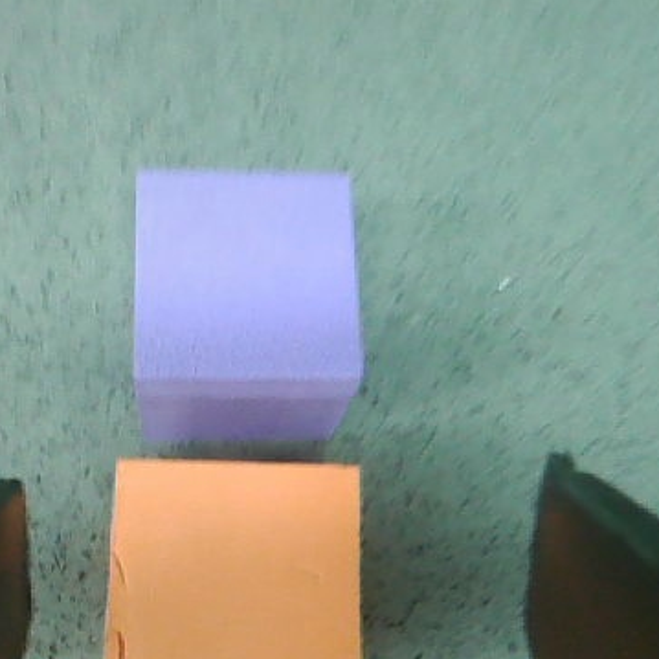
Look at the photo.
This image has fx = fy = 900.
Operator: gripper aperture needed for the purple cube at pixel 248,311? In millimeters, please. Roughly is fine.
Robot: 59
